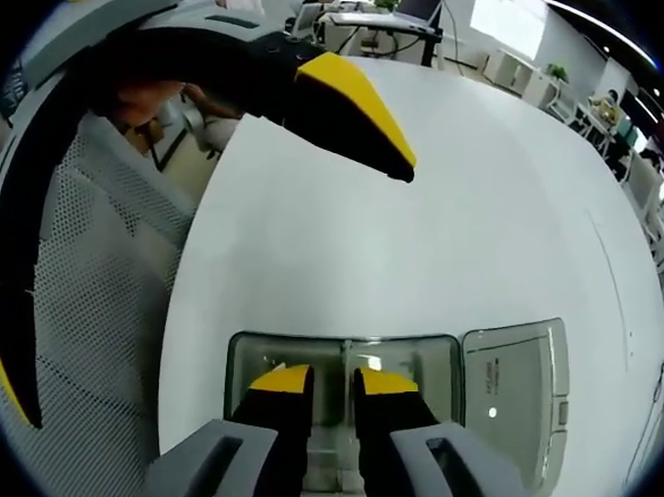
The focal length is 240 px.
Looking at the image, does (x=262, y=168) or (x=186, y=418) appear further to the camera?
(x=262, y=168)

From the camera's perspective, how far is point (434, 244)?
0.185 m

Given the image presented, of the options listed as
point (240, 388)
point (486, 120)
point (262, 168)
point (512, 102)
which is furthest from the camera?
point (512, 102)

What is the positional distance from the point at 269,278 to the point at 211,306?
0.162ft

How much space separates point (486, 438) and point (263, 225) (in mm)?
227

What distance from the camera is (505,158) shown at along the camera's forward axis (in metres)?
0.260

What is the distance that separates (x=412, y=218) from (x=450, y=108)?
0.278 metres

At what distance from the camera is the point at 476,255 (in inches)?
7.10

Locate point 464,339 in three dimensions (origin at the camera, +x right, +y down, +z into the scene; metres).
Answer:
(0.074, 0.050, 0.112)

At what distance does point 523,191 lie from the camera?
22.8 cm

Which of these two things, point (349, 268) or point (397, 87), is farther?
point (397, 87)

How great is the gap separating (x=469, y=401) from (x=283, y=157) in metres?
0.263

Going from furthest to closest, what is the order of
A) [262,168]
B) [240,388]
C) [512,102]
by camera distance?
[512,102] > [262,168] > [240,388]

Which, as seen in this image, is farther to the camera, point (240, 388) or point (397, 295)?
point (397, 295)

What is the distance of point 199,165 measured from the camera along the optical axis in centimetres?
134.9

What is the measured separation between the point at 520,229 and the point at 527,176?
0.122 meters

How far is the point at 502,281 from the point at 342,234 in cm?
14.5

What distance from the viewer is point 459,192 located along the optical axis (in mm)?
217

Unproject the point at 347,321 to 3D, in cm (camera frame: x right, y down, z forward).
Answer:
(1.1, 4.9, 15.4)

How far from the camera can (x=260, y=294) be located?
16.4 cm

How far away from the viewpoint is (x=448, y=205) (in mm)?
207

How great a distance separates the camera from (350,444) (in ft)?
0.367

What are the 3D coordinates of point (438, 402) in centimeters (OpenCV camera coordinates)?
(6.1, 8.7, 10.7)
